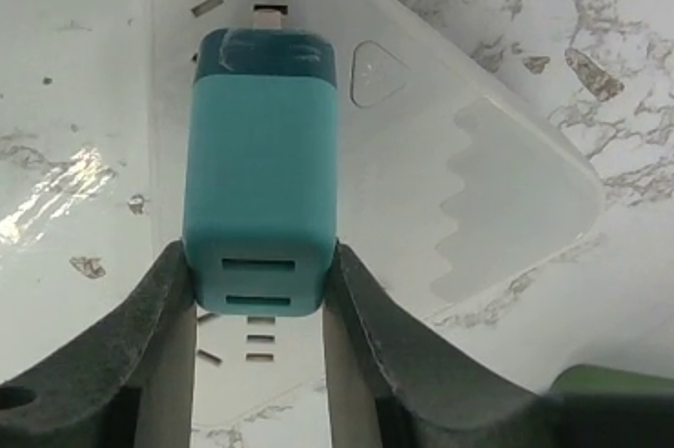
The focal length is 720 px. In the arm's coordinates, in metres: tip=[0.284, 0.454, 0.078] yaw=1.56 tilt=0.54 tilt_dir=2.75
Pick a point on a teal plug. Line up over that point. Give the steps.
Teal plug: at (263, 132)
Spot straight below the gripper: (260, 259)
Error right in the image: about 0.003 m
Error up in the image: about 0.026 m
Image right, in the arm's axes = (cos(yaw), sin(yaw)) = (cos(1.56), sin(1.56)) = (0.011, 1.000)
Image up, in the arm's axes = (-sin(yaw), cos(yaw)) = (-1.000, 0.011)
Move = error right * image right + error up * image up = 0.003 * (0.011, 1.000) + 0.026 * (-1.000, 0.011) = (-0.026, 0.003) m
New position = tip + move = (0.284, 0.454) + (-0.026, 0.003) = (0.258, 0.457) m
Distance to move = sqrt((-0.026)^2 + 0.003^2) = 0.026 m
Lined up before the move (within 0.02 m)? 0.026 >= 0.02, so no
